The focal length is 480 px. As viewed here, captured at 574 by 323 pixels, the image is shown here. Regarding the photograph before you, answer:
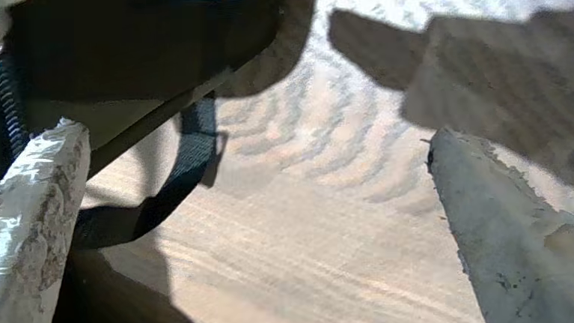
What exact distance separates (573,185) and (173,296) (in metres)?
0.30

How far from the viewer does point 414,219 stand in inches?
11.65

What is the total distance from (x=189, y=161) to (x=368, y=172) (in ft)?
0.37

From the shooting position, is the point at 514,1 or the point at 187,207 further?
the point at 187,207

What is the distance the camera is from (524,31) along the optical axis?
0.754 feet

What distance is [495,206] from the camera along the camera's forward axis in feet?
0.35

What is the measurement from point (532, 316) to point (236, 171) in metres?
0.24

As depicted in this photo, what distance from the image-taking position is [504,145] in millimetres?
258

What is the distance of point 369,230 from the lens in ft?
1.02

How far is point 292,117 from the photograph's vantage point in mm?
288

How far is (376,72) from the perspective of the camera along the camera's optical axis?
10.24 inches

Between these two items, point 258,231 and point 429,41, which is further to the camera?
point 258,231

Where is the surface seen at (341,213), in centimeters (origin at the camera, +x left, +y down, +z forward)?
(-3.2, 3.3, 31.1)

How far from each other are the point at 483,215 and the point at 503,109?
0.16 metres

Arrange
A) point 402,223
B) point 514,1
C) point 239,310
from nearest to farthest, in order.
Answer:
point 514,1
point 402,223
point 239,310

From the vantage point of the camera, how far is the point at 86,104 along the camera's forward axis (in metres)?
0.15

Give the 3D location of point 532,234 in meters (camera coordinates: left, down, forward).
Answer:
(-0.045, 0.013, 0.097)

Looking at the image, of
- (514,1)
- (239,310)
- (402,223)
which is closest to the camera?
(514,1)

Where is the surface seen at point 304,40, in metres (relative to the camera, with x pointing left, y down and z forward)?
(-0.008, -0.064, 0.263)

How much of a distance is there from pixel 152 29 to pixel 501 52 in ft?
0.53

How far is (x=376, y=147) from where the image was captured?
0.921 ft

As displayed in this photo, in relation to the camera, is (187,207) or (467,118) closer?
(467,118)

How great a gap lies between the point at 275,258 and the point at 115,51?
22.8 cm
